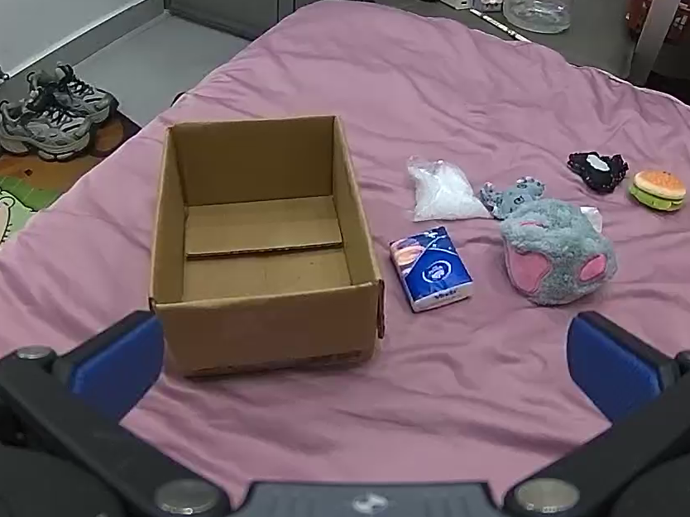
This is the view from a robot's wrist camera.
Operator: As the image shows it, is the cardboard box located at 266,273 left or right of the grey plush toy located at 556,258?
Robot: Left.
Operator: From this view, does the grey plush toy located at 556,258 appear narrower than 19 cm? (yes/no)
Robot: Yes.
